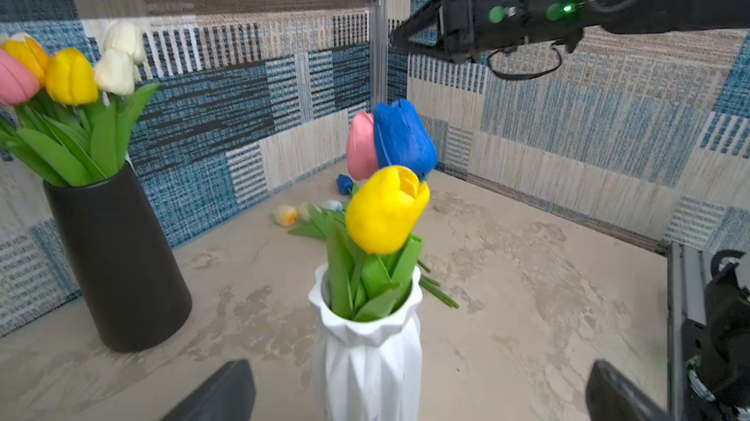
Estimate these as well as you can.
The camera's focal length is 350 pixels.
1. If a line-scan sensor read this frame column by column starting from the left edge, which would it capture first, the black vase seen at <137, 296> or the yellow tulip seen at <389, 203>?
the black vase
2. If the image is cropped to the columns between its right edge and the black vase seen at <137, 296>'s center, is the yellow tulip seen at <389, 203>'s center inside the crop?
yes
3. If the photo is revealed on screen with a downward wipe, which of the black vase seen at <137, 296> or the pink tulip seen at <6, 80> shows up first?
the pink tulip
